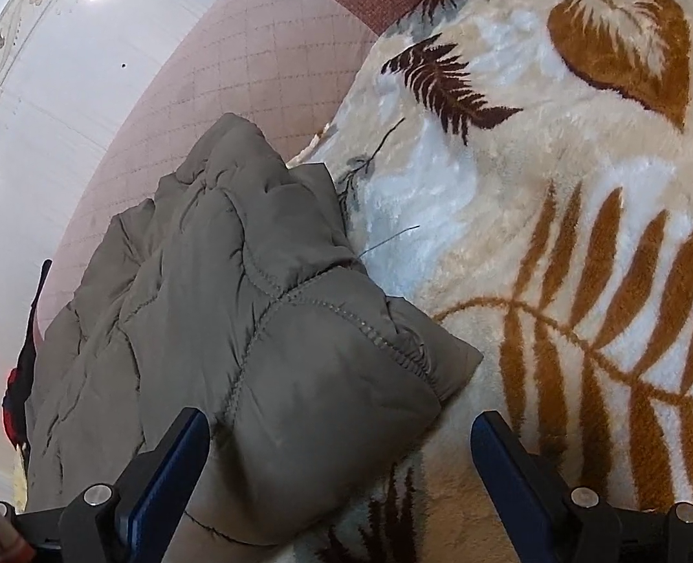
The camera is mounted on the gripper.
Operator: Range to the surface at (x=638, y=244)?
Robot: 11.1cm.
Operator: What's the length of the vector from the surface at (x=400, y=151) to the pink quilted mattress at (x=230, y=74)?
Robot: 26.9cm.
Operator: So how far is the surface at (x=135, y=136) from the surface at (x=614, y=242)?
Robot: 51.1cm.
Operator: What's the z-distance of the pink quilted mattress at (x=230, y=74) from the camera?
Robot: 39.8cm.
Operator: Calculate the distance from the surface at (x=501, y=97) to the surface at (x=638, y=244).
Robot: 12.1cm.
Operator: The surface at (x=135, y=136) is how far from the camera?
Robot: 43.3cm.
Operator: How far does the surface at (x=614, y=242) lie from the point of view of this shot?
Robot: 11.8cm.
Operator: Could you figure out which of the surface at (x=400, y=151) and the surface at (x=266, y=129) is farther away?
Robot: The surface at (x=266, y=129).
